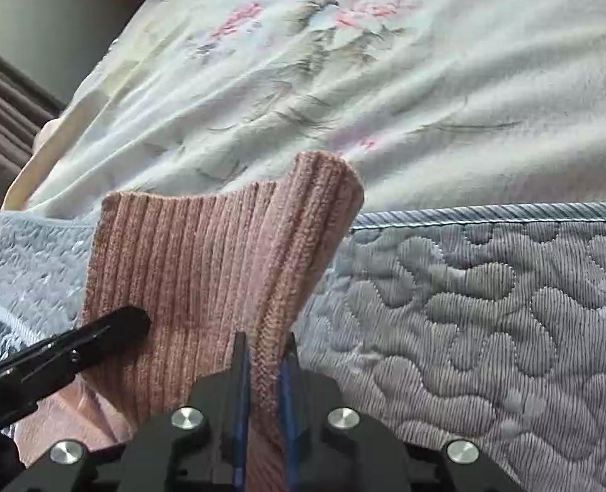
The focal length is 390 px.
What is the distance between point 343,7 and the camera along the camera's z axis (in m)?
0.366

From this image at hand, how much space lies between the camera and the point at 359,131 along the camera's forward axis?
267 mm

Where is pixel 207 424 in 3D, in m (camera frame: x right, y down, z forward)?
(-0.021, 0.040, 0.079)

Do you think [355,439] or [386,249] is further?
[386,249]

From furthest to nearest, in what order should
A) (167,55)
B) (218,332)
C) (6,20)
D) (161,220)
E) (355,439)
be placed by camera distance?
(6,20), (167,55), (161,220), (218,332), (355,439)

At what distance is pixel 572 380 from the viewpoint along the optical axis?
12.7 cm

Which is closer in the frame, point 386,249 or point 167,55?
point 386,249

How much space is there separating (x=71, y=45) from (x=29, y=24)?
0.656 feet

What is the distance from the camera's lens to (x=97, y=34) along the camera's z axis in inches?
48.25

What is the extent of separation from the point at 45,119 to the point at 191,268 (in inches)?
49.81

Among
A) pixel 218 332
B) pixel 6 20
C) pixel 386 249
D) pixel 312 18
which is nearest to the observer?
pixel 218 332

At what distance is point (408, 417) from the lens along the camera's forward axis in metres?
0.163

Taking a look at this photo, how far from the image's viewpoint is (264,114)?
0.319 meters

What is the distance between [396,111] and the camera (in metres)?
0.256

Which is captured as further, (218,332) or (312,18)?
(312,18)

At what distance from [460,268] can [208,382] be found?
0.456ft

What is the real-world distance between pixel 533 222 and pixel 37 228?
581 mm

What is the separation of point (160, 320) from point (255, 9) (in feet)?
1.514

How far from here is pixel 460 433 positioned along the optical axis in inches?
5.74

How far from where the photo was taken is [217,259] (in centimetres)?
16.5

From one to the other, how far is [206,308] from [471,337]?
0.121 meters

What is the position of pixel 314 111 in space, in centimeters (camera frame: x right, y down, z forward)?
(1.0, -10.7, 29.7)

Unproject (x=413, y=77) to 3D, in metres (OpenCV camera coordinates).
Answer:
(0.085, -0.125, 0.262)
